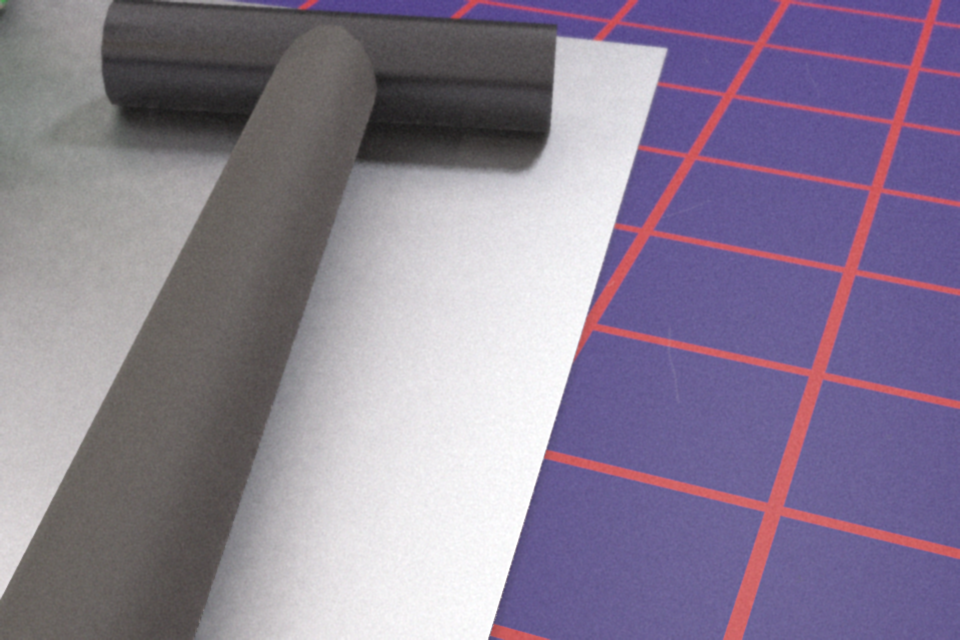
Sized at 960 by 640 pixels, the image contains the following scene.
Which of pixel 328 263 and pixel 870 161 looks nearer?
pixel 328 263

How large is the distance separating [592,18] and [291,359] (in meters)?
0.217

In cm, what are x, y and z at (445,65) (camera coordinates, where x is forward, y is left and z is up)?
(35.6, 0.8, 6.1)

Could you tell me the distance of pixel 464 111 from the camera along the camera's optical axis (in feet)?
1.185

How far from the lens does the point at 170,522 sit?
195 mm

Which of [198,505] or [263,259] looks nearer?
[198,505]

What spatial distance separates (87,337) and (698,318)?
0.119 m

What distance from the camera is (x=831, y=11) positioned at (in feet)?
1.540

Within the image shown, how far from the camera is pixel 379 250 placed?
1.030 feet

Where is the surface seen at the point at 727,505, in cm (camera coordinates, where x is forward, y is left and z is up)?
(24.3, -4.1, -3.0)

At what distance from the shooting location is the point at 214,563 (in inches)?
7.98

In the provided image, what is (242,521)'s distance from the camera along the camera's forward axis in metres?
0.233

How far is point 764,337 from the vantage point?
0.291 meters

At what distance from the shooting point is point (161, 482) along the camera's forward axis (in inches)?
7.89

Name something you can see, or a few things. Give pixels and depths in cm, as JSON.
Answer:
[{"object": "hammer", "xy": [239, 281], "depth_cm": 24.9}]

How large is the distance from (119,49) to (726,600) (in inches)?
8.41

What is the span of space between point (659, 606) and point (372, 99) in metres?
0.169
